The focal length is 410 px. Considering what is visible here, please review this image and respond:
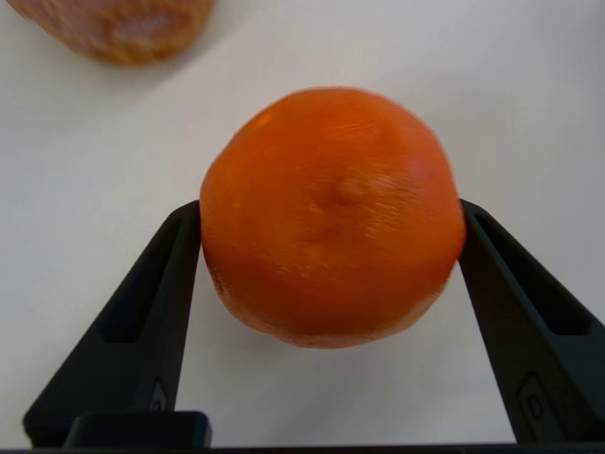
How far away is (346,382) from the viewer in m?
0.170

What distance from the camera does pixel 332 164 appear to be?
0.083 m

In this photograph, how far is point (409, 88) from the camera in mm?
166

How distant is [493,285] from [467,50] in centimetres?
11.7

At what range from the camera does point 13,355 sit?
0.155m

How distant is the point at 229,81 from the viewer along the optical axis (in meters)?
0.158

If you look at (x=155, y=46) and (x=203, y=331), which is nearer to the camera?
(x=155, y=46)

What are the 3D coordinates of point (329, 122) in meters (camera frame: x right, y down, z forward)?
(0.006, -0.022, 0.087)

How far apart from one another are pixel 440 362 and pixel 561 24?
0.497 feet

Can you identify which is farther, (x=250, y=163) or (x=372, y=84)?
(x=372, y=84)

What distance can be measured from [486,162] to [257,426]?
0.477 ft

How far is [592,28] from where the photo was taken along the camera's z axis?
6.80 inches

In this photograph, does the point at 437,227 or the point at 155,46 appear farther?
the point at 155,46

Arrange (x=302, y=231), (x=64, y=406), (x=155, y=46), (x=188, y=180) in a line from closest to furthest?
1. (x=64, y=406)
2. (x=302, y=231)
3. (x=155, y=46)
4. (x=188, y=180)

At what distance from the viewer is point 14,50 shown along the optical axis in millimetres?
149

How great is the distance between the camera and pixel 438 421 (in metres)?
0.175

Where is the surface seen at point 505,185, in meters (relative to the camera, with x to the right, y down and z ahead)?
(0.086, -0.018, 0.172)

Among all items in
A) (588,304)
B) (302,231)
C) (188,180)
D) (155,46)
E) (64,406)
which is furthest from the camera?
(588,304)

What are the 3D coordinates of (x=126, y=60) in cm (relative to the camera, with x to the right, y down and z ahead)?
(-6.4, -6.0, 14.6)

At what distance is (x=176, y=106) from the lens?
0.156m

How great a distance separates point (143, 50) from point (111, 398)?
117mm

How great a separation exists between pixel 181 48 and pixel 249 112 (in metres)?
0.033

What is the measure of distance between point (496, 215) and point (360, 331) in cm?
11.1
